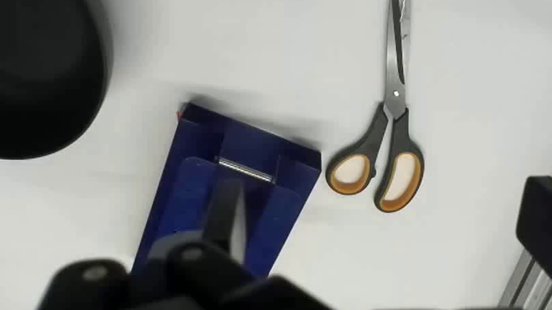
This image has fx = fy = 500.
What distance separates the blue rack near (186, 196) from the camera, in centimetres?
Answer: It's 44.6 centimetres away.
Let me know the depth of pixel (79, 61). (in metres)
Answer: I'd say 0.415 metres.
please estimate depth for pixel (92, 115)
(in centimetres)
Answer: Close to 40.3 centimetres.
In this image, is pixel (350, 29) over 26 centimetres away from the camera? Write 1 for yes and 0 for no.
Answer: 1
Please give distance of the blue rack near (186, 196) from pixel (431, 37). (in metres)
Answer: My estimate is 0.249 metres.
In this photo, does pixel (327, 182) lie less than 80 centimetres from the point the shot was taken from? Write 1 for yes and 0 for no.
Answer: 1
